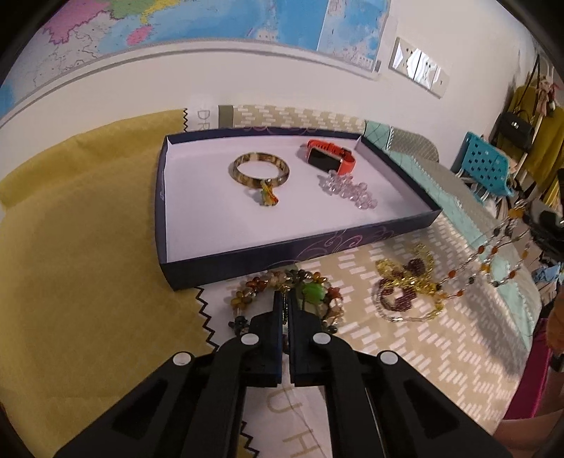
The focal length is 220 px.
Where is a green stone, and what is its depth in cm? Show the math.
Location: (314, 293)
Edge pixels: (301, 289), (324, 297)
Span in pixels = √((324 − 301)² + (297 − 289)²) = 24 px
Physical span ≈ 1.6 cm
Distance = focal length × physical span / span in pixels = 220 × 1.6 / 24 = 14.7 cm
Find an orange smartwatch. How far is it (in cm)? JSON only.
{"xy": [326, 156], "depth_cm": 24.3}
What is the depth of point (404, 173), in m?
0.26
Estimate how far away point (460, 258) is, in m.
0.21
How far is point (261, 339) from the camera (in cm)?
8.0
